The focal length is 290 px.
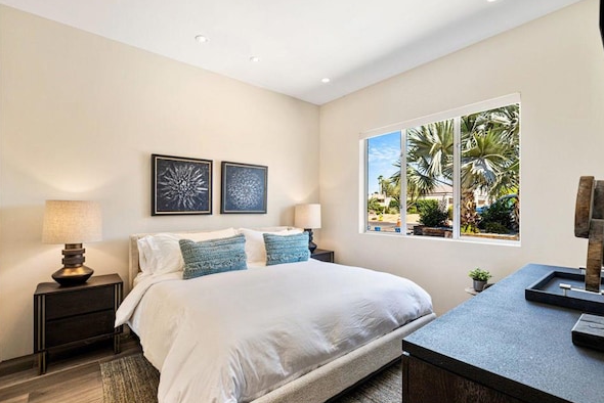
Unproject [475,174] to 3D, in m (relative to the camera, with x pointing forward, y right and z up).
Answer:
(3.11, 1.83, 0.28)

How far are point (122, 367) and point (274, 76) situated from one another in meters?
3.45

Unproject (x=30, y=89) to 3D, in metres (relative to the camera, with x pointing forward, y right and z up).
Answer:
(2.56, -2.37, 0.98)

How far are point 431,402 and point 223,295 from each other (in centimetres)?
161

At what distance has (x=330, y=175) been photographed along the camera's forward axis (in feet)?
15.0

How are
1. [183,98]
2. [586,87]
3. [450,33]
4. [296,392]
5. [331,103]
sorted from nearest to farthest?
1. [296,392]
2. [586,87]
3. [450,33]
4. [183,98]
5. [331,103]

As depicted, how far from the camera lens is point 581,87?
2371 mm

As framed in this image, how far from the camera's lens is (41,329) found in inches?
88.3

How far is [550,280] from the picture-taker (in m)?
1.39

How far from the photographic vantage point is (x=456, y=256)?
3.09 metres

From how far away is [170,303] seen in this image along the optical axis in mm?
2041

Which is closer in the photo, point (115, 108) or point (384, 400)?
point (384, 400)

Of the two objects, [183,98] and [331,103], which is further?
[331,103]

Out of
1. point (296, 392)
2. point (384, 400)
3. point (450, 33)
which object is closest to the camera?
point (296, 392)

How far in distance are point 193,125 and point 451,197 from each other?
3.09 m

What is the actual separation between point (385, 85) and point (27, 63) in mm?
3697

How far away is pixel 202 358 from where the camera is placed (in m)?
1.47

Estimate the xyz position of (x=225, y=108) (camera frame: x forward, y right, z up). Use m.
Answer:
(3.76, -0.98, 1.18)

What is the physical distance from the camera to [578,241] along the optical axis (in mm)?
2343

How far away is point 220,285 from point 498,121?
3.07 metres

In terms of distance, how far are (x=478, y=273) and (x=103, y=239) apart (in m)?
3.59

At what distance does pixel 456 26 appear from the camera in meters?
2.70

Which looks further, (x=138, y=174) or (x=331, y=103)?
(x=331, y=103)
